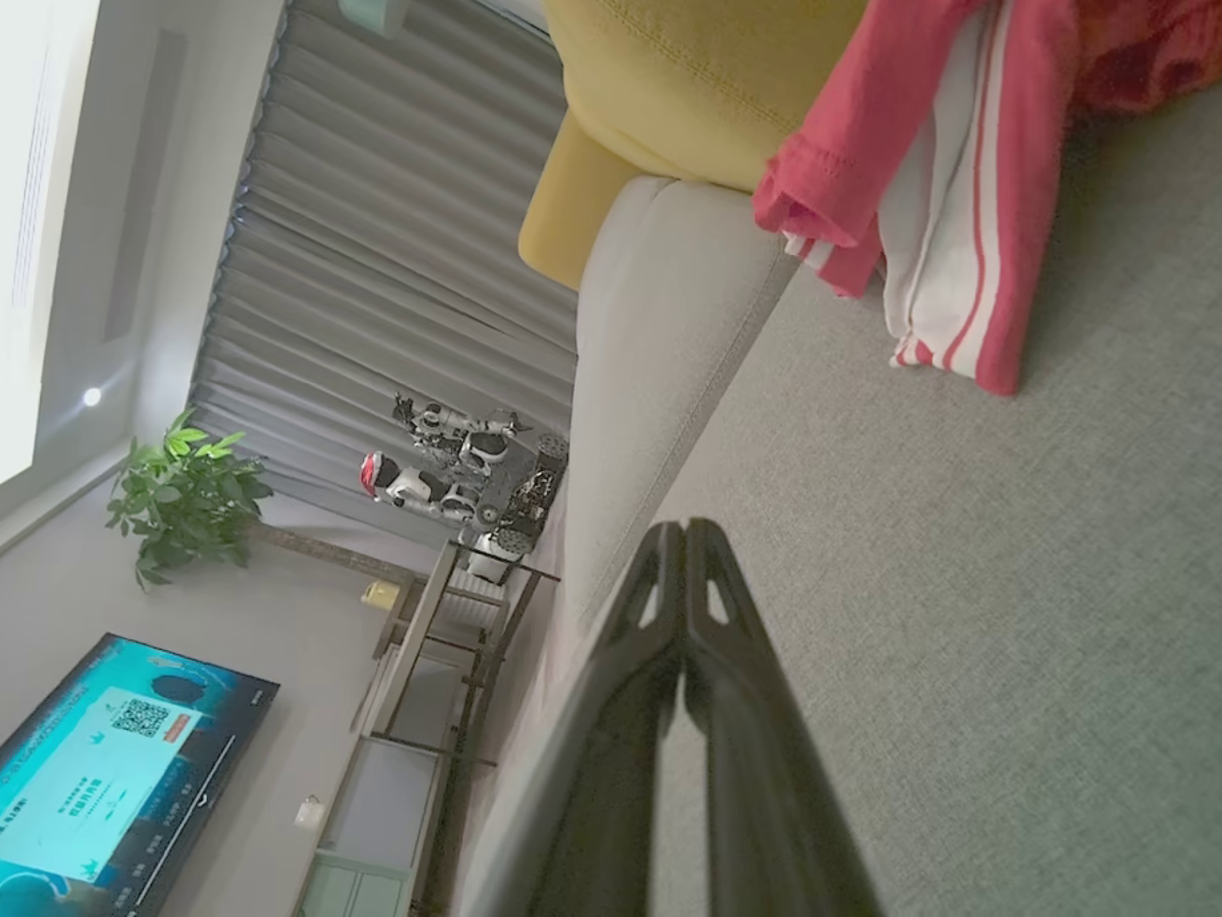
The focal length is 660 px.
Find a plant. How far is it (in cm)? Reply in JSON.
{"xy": [184, 498], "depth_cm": 313.1}
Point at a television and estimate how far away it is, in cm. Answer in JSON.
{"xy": [75, 784], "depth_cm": 218.3}
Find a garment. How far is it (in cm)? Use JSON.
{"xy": [957, 183], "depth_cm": 21.4}
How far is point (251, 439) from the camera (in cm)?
388.2
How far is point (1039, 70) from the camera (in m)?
0.173
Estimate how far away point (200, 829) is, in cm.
225.6
